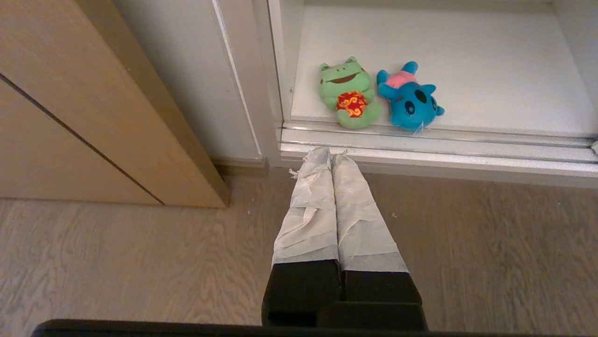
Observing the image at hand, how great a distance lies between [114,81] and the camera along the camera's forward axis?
1.071 ft

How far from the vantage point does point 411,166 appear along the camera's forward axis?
2.498 ft

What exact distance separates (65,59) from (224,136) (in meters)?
0.356

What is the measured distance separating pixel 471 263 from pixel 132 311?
77.1cm

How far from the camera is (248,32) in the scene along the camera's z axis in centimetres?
41.0

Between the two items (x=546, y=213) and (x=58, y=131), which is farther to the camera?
(x=546, y=213)

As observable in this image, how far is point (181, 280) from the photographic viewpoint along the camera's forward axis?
0.691 m

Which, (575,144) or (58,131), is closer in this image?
(58,131)

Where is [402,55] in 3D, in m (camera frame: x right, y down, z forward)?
(0.293, -0.328, 0.856)

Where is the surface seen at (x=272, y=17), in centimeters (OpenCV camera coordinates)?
(-4.6, -26.0, 51.2)

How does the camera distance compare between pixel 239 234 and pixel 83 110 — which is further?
pixel 239 234

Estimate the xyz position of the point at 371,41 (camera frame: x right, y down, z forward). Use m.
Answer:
(0.209, -0.378, 0.881)

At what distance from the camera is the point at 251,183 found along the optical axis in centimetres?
78.8

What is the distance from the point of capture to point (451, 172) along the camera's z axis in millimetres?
766

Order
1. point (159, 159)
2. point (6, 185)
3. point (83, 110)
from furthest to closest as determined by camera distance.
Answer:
point (6, 185)
point (159, 159)
point (83, 110)

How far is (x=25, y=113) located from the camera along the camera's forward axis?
39.5 cm

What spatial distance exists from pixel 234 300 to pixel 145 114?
46.3 cm

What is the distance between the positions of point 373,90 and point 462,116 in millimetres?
237

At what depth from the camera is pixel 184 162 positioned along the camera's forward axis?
1.653 ft

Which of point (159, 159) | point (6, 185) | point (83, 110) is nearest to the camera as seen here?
point (83, 110)

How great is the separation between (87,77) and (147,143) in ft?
0.461

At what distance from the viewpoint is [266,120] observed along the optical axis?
61.2 cm

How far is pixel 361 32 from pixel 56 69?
2.597 feet
